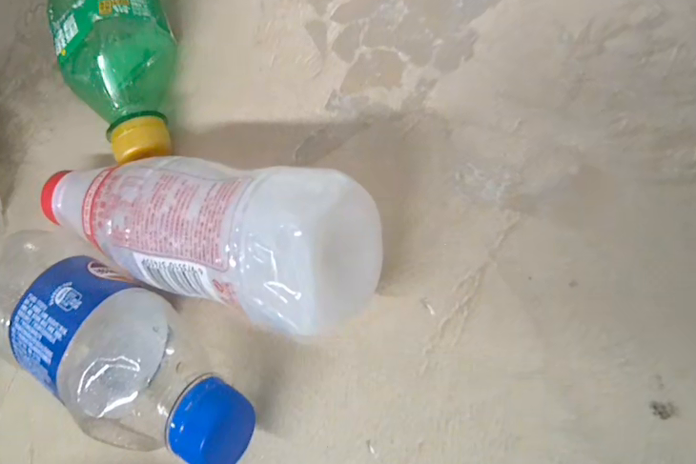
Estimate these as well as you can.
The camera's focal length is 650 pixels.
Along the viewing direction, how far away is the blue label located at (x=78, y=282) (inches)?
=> 11.1
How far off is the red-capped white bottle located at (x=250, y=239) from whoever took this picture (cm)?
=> 21.7
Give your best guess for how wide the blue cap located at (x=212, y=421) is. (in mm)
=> 30
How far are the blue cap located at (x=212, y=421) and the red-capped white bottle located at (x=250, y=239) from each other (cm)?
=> 6.7
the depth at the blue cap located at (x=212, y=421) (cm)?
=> 23.3
